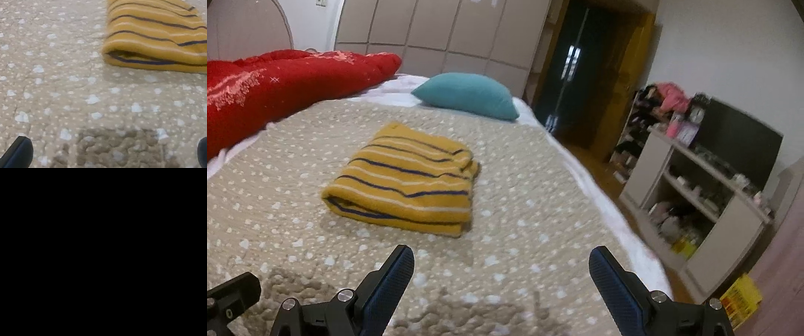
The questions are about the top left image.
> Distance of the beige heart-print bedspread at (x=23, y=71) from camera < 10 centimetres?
No
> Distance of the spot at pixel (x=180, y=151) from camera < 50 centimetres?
Yes
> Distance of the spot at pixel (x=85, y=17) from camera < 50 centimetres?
Yes
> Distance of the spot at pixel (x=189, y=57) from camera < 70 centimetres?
Yes
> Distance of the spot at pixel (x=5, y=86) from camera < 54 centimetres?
Yes
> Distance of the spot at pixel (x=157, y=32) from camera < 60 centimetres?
Yes
